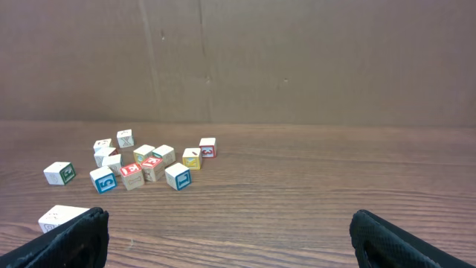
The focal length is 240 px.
Input: how much left or right till im lined up with the yellow-faced cube at (192, 152)
Answer in metres. A rough figure will do. Leave out the unit. Positive means right.
Output: -0.08
Input: Fingertips to the lettered cube at (131, 171): how far (metres)? A rough figure will do. Leave out the unit.
Output: 0.36
Input: Q: lateral offset of the animal cube at (60, 173) from the end effector's fingertips. Answer in metres. A rough figure will do. Leave out the unit. Positive means right.
Output: -0.31
